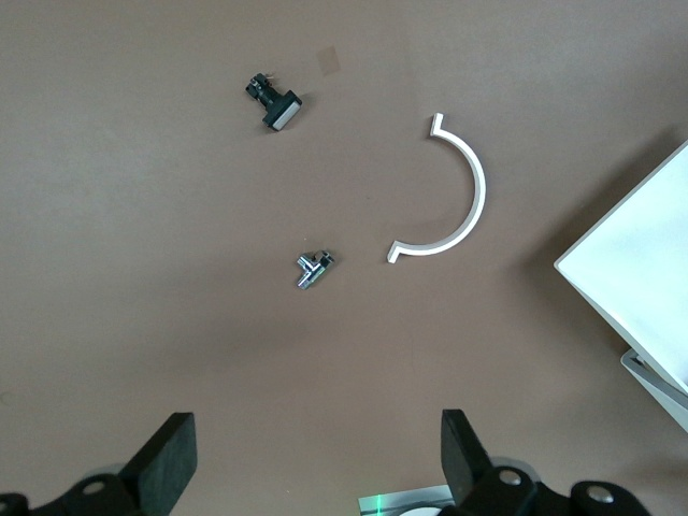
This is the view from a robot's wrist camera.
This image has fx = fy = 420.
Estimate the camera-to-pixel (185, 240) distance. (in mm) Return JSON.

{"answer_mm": 561}

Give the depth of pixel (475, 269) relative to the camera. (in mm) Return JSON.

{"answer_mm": 562}

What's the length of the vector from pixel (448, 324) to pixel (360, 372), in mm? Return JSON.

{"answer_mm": 144}

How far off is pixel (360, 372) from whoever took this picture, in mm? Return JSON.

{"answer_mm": 602}

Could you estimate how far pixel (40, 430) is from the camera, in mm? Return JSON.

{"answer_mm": 637}

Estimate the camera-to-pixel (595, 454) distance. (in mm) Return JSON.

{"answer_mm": 624}

